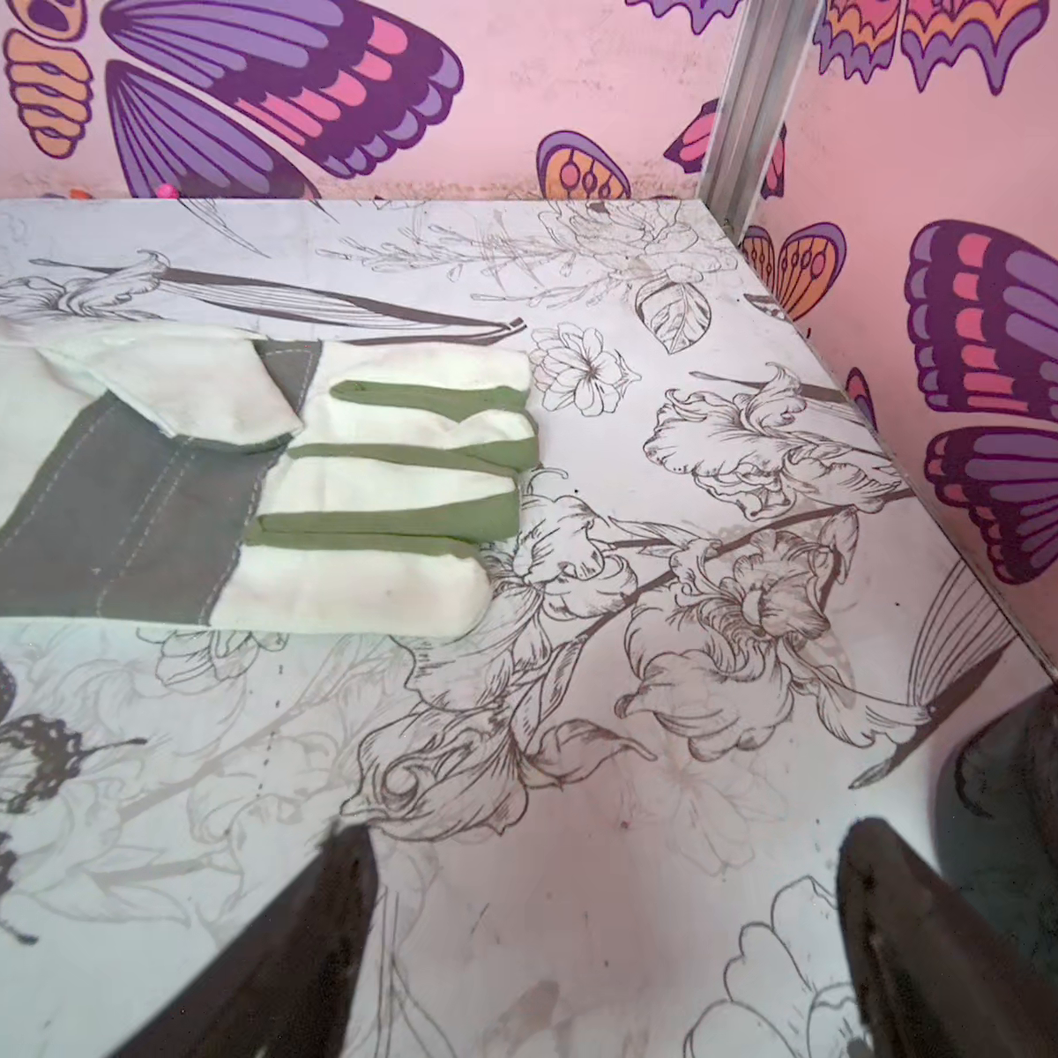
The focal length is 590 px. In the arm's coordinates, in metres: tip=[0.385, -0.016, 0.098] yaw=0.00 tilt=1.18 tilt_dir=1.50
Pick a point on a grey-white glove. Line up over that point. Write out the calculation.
Grey-white glove: pixel (102, 477)
Spot straight below the gripper: (561, 944)
Error right in the picture ≈ -0.175 m
Error up in the picture ≈ 0.125 m
Picture right, in the arm's axes = (cos(yaw), sin(yaw)) = (cos(0.00), sin(0.00)) = (1.000, 0.000)
Picture up, in the arm's axes = (-sin(yaw), cos(yaw)) = (0.000, 1.000)
Move = error right * picture right + error up * picture up = -0.175 * (1.000, 0.000) + 0.125 * (0.000, 1.000) = (-0.175, 0.125) m
Goal = tip + move = (0.385, -0.016) + (-0.175, 0.125) = (0.210, 0.109) m
Length of the move = sqrt((-0.175)^2 + 0.125^2) = 0.215 m
Already lined up (within 0.02 m)? 0.215 >= 0.02, so no
